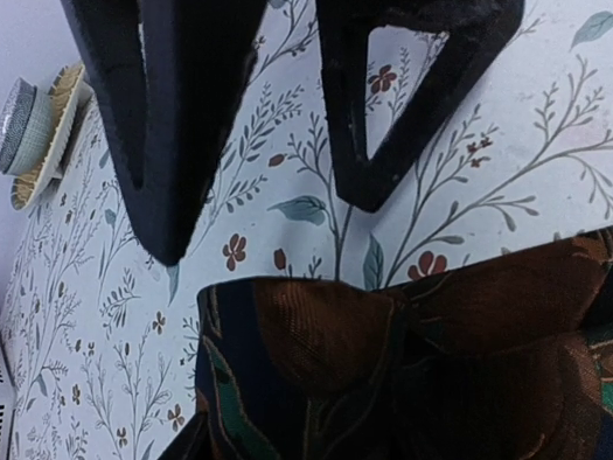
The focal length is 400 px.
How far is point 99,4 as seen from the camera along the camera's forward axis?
61mm

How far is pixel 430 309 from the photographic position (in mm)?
125

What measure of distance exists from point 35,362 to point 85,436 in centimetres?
14.5

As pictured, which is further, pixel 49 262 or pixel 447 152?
pixel 49 262

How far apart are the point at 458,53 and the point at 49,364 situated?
386mm

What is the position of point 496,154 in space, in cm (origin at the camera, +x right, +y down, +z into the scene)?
(6.6, -2.6, 12.7)

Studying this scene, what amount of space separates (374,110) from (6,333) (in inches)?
21.22

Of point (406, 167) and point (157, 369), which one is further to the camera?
point (157, 369)

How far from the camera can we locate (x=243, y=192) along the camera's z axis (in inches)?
7.73

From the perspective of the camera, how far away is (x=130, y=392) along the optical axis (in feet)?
0.697

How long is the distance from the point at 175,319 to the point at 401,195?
13.5 cm

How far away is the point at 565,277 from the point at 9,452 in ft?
1.889

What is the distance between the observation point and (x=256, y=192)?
19.1 centimetres

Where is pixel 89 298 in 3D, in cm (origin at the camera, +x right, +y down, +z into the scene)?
(-16.8, 5.3, 27.5)

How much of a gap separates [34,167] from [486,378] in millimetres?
476

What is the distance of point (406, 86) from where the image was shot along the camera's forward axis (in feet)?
0.511

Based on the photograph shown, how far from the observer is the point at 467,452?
0.100 metres

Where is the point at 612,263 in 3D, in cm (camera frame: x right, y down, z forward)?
(9.0, 1.0, 9.3)

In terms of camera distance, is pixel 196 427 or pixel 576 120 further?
pixel 576 120

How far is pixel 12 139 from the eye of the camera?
1.107 feet

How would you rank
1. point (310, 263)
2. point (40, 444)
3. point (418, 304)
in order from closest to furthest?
point (418, 304)
point (310, 263)
point (40, 444)

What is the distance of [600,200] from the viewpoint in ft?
0.333

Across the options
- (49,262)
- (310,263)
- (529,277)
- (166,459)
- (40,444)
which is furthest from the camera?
(49,262)
